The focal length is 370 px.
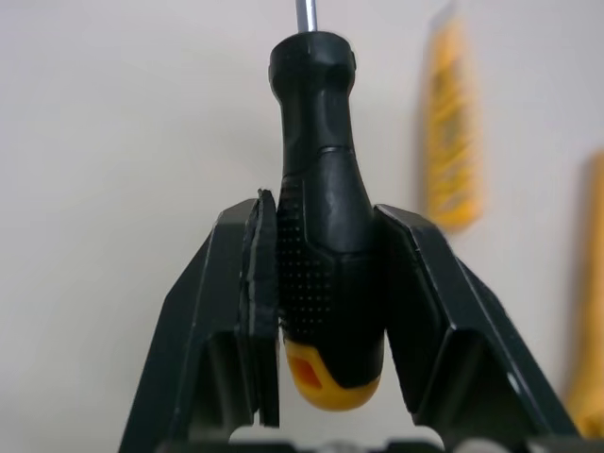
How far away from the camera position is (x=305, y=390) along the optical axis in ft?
0.255

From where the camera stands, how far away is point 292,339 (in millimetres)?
80

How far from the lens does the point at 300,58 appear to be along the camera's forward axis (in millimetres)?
86

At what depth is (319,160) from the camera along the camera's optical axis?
8.2 centimetres

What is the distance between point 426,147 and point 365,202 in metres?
0.092

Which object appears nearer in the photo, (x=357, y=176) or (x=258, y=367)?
(x=258, y=367)

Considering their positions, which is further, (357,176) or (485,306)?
(357,176)

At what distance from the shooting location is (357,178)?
8.2 cm

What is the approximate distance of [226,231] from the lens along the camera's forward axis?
0.067 m

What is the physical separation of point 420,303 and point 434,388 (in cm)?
1.4

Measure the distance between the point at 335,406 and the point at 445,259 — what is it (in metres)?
0.038

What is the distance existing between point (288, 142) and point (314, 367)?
0.166 feet

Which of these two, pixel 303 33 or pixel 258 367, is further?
pixel 303 33

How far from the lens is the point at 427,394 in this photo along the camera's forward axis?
6.2cm

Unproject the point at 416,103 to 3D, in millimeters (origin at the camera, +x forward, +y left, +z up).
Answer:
(169, -53, 56)

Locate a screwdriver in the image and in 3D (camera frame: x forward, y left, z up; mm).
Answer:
[317,112], at (84, -4, 26)

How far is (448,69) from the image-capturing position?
0.178 metres

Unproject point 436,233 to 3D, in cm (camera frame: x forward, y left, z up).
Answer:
(6.8, -2.5, -0.2)
